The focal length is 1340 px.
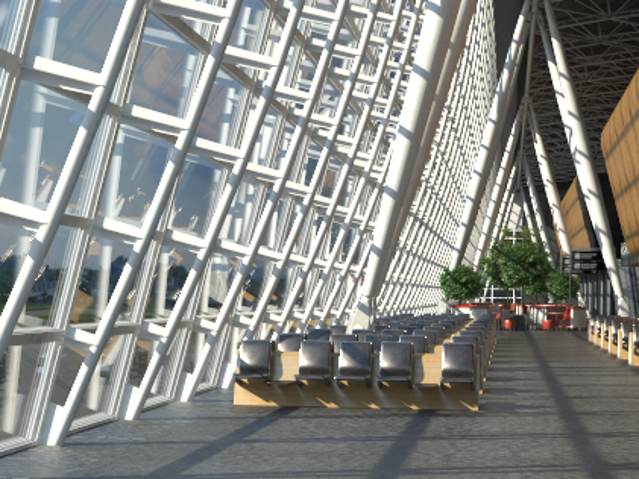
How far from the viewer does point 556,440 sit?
13949mm

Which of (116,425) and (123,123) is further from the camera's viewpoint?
(116,425)

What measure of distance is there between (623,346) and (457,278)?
2387cm

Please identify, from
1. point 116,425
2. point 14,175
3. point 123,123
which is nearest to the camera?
point 14,175

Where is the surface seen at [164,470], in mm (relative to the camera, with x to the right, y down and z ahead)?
(-1307, 1954, 11169)

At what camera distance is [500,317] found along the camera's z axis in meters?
58.6

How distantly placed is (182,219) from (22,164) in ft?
18.6

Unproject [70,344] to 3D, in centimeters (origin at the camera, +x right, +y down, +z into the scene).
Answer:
(-242, 103, 1291)

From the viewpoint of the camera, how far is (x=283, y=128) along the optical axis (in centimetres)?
2092

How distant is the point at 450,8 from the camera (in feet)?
79.6

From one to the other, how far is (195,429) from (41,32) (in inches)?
213

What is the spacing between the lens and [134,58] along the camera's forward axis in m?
12.9

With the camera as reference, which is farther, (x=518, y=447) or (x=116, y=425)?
(x=116, y=425)

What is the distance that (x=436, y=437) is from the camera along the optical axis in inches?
555

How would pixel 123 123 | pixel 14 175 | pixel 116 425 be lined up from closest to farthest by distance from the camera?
pixel 14 175
pixel 123 123
pixel 116 425

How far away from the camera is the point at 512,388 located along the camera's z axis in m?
21.5

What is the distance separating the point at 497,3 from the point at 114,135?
4751 centimetres

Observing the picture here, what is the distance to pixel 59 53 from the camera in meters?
11.2

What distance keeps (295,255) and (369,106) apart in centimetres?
289

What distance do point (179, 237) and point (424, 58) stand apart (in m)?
10.1

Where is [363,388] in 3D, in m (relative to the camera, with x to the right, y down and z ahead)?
(0.58, 1.99, 17.71)

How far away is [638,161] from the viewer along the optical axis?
42.6m
